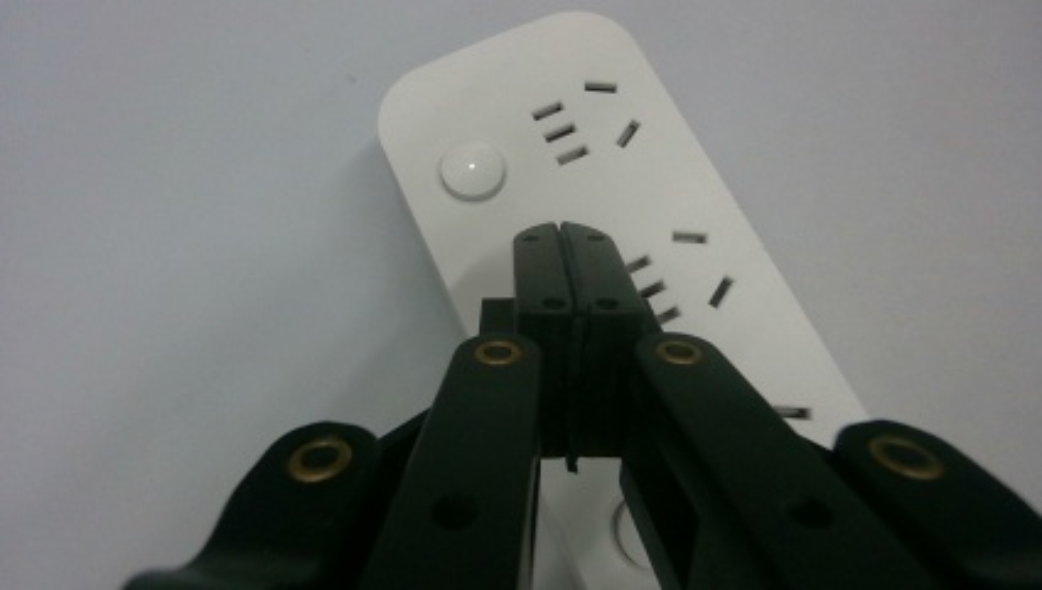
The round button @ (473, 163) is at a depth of five inches.
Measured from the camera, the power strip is five inches away.
